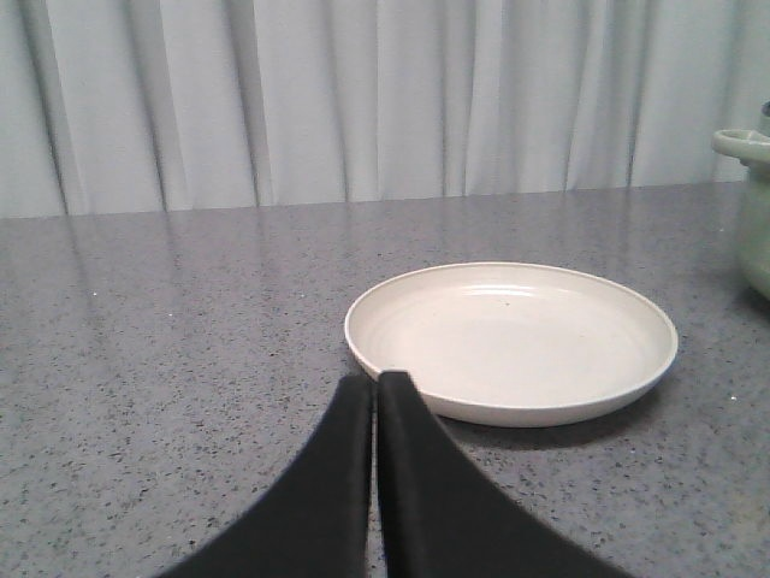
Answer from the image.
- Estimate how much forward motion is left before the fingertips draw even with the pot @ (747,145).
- 25.6 cm
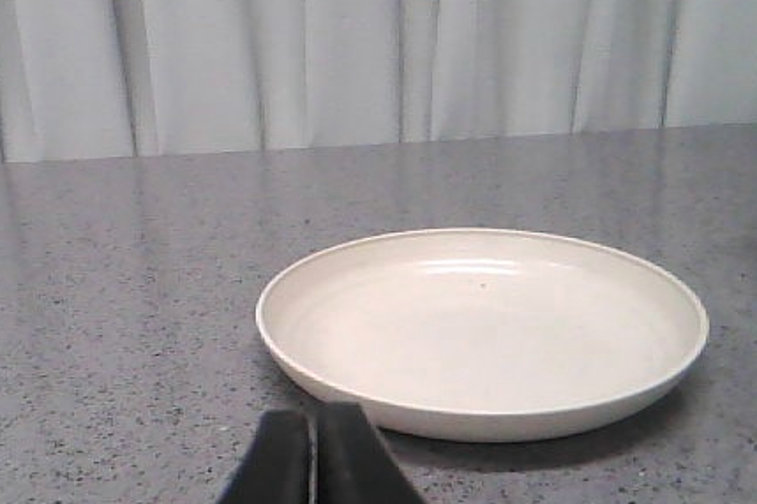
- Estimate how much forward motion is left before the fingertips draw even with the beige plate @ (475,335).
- 26.7 cm
